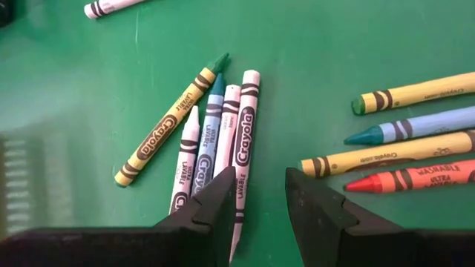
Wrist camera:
Q1. Suppose someone pokes the yellow crayon near <386, 154> so it slides left in the picture; does it go toward the centre or away from the centre of the frame?
A1. Toward the centre

Q2. If the gripper needs to retreat from the yellow crayon near <386, 154>, does it go left or right from the camera's viewpoint?
A2. Left

